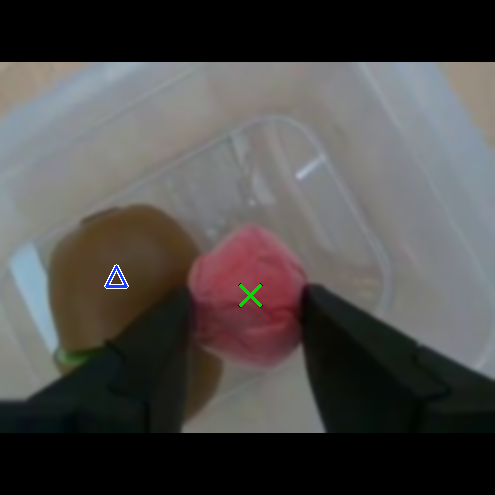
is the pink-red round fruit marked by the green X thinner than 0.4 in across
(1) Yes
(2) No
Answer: 2
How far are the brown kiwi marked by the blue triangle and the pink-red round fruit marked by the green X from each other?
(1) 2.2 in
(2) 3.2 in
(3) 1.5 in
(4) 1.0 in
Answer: 3
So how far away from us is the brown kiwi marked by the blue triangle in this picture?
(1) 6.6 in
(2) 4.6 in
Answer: 2
